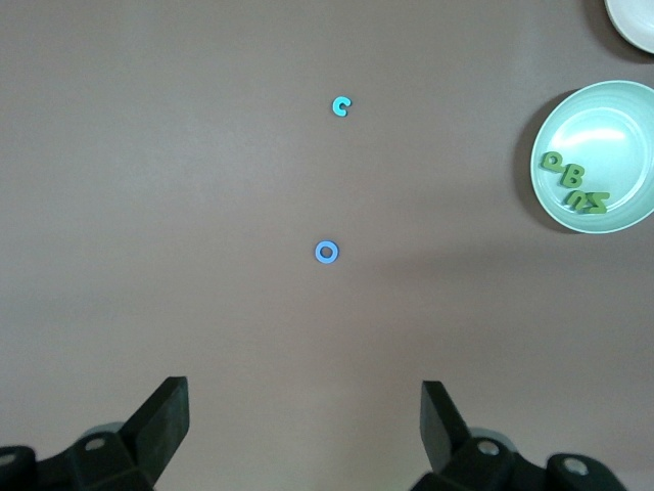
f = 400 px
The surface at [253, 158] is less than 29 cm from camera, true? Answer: no
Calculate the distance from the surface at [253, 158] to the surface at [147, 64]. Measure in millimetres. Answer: 188 mm
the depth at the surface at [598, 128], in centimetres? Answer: 53.2 cm
